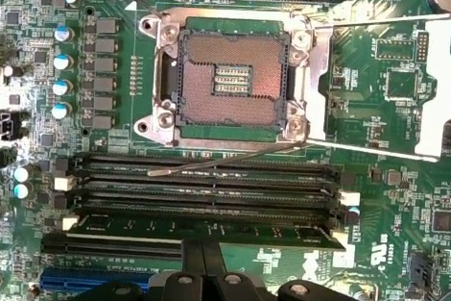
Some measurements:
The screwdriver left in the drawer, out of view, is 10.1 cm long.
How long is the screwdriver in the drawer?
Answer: 10.1 cm
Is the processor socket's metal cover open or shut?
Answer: Open.
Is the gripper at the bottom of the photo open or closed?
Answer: It looks closed.
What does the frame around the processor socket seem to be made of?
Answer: It seems to be made of silver-coloured metal.
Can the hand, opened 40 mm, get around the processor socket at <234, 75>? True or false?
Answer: False
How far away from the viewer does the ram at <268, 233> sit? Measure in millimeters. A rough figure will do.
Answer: About 192 mm.
